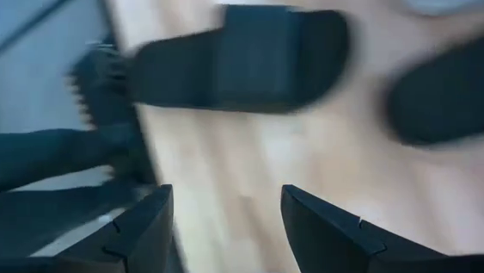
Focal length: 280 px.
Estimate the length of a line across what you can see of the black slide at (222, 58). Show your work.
True size ≈ 23.9 cm
Edges: (136, 56), (346, 61)
Size in pixels = √((346 − 136)² + (61 − 56)²) = 210 px
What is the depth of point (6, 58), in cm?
148.3
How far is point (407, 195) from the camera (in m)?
0.26
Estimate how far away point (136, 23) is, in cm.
37.3
